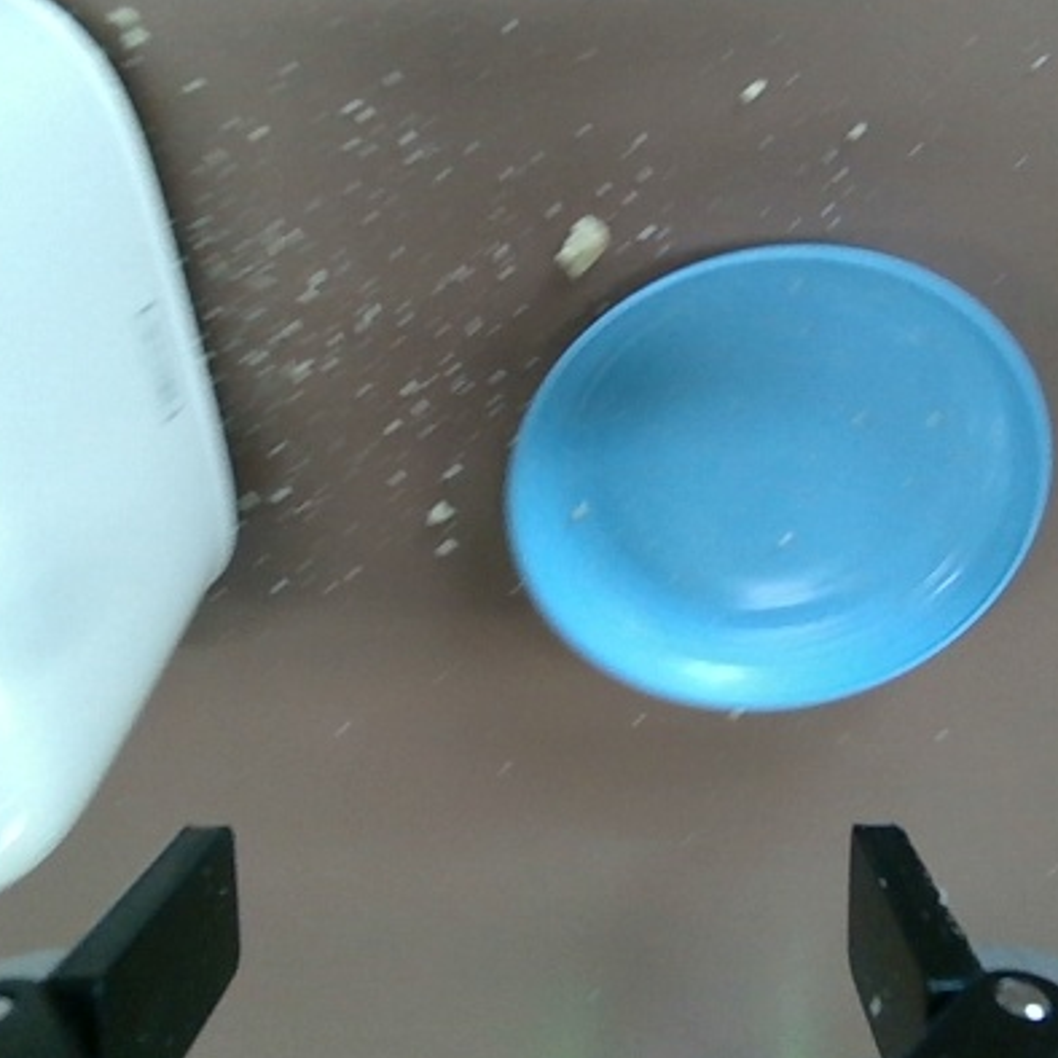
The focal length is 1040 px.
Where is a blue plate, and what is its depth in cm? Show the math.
Location: (780, 471)
Endpoints: (518, 564), (1038, 391)
Apparent size = √((1038 − 518)² + (564 − 391)²) = 548 px
Real size ≈ 19.8 cm
Depth = focal length × real size / apparent size = 1040 × 19.8 / 548 = 37.6 cm
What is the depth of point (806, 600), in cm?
42.9
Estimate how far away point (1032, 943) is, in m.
0.56
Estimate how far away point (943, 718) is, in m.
0.47
